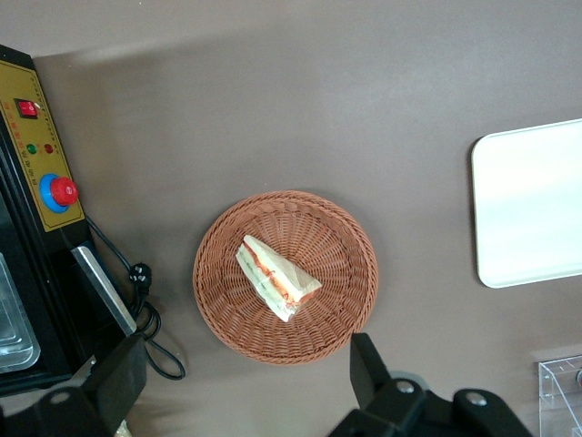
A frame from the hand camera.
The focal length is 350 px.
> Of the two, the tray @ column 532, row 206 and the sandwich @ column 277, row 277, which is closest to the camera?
The sandwich.
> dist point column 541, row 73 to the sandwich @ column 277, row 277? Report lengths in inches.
20.3 inches.
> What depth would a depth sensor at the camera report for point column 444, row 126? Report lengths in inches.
22.1 inches.
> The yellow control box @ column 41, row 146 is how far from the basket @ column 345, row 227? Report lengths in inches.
17.9 inches.
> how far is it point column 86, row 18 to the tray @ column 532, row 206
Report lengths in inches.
30.1 inches.
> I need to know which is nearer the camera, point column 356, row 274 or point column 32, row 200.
Point column 32, row 200.
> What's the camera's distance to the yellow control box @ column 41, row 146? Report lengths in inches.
19.6 inches.
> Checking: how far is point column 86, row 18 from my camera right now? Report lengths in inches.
20.6 inches.
